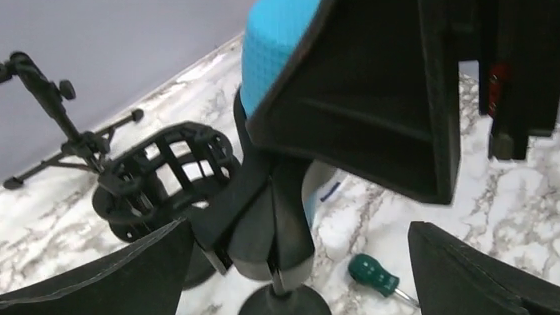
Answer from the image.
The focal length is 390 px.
Input: Along the gripper's forward direction, how far do the fingertips have left to the microphone @ (279, 34)? Round it.
Output: The remaining forward travel before the fingers are even with the microphone @ (279, 34) is 0.04 m.
